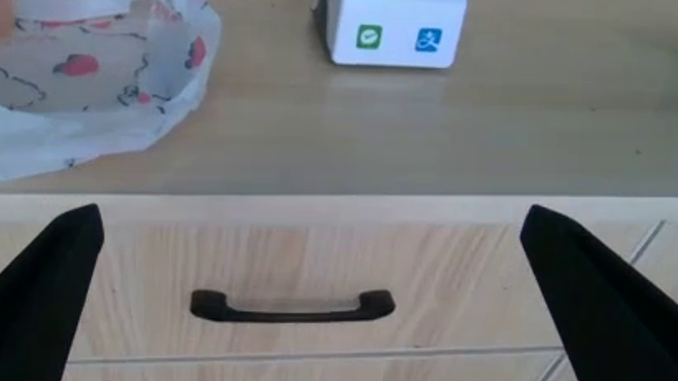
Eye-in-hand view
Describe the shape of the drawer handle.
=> It is a long, slim horizontal bar with thicker, rounded ends.
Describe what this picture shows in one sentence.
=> A gripper's two black fingers are in front of a light wood-grain drawer with a black handle, below a countertop holding a white device with green and blue logos and a white printed plastic bag or liner.
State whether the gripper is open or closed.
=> Open
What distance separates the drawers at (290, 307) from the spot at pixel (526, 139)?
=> Just about 18.4 centimeters.
